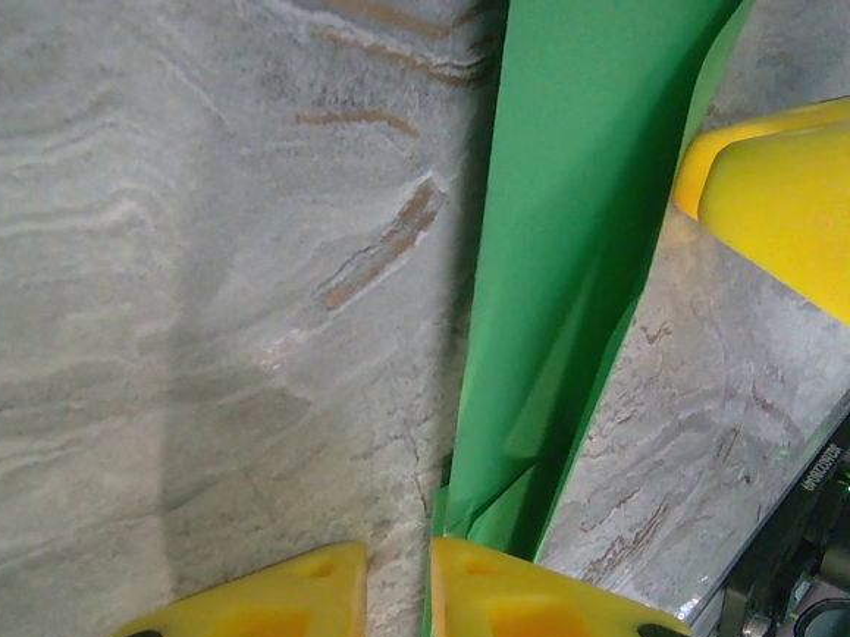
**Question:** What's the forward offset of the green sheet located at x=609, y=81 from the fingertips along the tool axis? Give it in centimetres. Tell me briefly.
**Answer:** 3.9 centimetres.

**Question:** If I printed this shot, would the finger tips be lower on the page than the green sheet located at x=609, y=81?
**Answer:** Yes.

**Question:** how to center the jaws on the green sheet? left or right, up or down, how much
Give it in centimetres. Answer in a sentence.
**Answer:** You'd go 3.6 centimetres to the right and 7.1 centimetres up.

